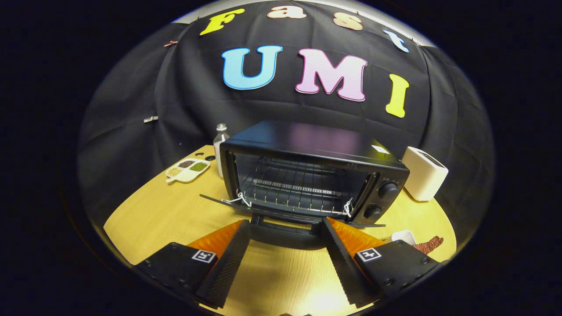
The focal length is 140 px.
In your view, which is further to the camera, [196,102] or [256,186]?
[196,102]

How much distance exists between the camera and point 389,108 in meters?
0.598

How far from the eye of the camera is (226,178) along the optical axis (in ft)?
0.862

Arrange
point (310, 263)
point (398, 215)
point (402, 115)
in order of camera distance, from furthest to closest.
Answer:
1. point (402, 115)
2. point (398, 215)
3. point (310, 263)

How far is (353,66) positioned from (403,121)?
47.6cm

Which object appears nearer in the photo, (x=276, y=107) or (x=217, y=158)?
(x=217, y=158)

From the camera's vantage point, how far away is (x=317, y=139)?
0.261 meters

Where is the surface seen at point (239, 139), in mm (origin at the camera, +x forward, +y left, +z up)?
(241, 81, 49)

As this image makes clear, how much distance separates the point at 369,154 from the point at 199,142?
33.37 inches

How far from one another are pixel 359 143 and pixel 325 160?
128mm

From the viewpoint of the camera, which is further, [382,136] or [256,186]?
[382,136]

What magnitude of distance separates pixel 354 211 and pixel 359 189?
2.00 inches

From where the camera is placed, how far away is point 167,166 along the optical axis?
2.211 feet

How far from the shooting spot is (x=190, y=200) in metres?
0.318

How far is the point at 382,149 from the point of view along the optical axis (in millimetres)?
249

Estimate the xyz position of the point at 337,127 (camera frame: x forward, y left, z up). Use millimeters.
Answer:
(692, -274, 220)

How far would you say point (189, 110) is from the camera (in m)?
0.642

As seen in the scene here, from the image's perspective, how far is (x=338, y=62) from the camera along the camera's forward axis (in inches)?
20.22

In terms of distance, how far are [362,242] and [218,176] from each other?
0.455 m

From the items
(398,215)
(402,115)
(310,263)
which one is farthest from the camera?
(402,115)

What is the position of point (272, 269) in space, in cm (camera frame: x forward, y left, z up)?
(17.9, 2.1, -20.5)

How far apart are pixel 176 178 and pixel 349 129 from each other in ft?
2.677

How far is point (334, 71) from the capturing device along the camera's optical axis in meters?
0.547
